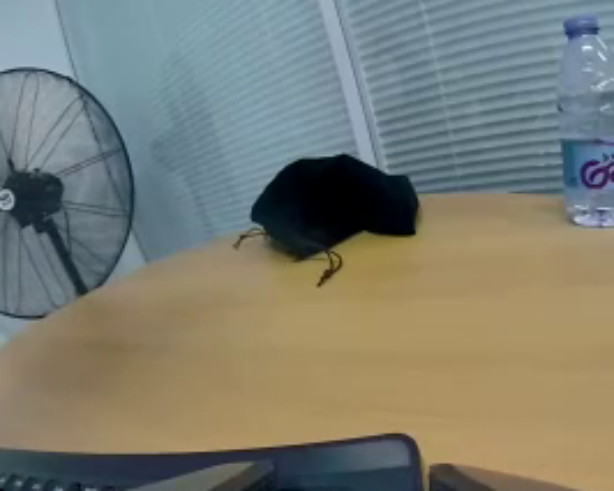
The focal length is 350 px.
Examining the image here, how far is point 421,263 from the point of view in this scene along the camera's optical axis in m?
0.30

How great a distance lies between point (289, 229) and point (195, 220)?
71.1 cm

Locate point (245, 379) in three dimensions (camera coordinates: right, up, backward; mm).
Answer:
(-41, -85, -215)

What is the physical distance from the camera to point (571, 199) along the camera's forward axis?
0.889 feet

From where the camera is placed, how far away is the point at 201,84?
33.69 inches

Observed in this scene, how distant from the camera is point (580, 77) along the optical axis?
0.23 meters

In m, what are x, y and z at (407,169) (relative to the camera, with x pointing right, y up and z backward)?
(0.192, 0.151, -0.658)

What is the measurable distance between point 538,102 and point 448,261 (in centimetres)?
40.0

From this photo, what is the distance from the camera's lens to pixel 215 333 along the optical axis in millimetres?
294

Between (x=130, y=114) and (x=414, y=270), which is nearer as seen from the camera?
(x=414, y=270)

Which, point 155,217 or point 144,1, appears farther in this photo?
point 155,217

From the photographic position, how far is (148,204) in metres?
1.17

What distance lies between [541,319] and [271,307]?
8.53 inches

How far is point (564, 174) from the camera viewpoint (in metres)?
0.27

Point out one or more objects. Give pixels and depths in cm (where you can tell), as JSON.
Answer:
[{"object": "black pouch", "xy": [333, 199], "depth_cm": 43.4}, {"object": "water bottle", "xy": [598, 155]}]

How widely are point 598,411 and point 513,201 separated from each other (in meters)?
0.34

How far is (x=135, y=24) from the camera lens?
89.7 centimetres

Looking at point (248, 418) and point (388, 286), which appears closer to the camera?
point (248, 418)
